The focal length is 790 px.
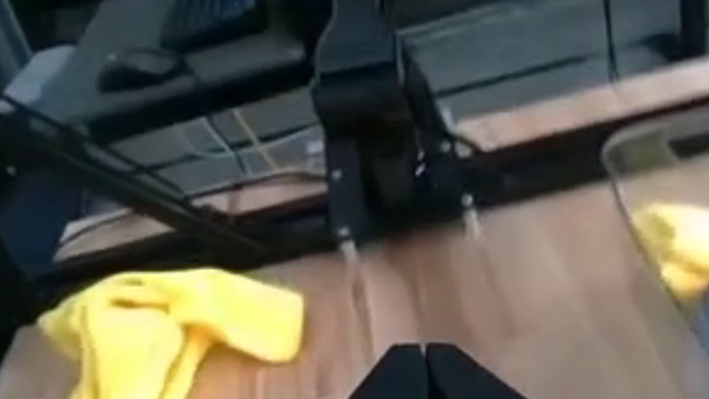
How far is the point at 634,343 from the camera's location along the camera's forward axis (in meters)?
0.499

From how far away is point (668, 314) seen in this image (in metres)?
0.516

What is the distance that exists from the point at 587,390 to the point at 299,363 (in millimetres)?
202

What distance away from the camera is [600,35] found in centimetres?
322.1

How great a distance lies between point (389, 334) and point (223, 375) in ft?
0.408

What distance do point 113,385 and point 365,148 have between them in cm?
27.6

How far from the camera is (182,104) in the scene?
98.3cm

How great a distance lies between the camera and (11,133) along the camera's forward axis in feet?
2.027

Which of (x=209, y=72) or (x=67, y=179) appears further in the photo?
(x=209, y=72)

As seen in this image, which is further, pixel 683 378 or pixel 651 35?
pixel 651 35

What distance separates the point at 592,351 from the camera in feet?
1.654

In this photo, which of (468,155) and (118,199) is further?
(468,155)

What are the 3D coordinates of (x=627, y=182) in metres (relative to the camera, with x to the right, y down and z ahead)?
(0.225, -0.014, 0.657)

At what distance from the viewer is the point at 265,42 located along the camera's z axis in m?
1.035

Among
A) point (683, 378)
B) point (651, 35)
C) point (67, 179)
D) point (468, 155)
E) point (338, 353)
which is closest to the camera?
point (683, 378)

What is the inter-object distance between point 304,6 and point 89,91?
0.303 metres

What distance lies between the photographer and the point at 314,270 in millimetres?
663

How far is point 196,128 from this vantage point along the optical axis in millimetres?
1006

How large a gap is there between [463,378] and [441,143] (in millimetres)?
624

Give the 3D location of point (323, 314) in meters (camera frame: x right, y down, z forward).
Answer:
(-0.023, 0.089, 0.609)

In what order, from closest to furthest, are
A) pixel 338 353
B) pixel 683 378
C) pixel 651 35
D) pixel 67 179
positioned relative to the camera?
pixel 683 378, pixel 338 353, pixel 67 179, pixel 651 35

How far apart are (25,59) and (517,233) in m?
1.604

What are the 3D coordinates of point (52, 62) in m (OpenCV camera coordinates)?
(-0.614, -0.277, 1.628)
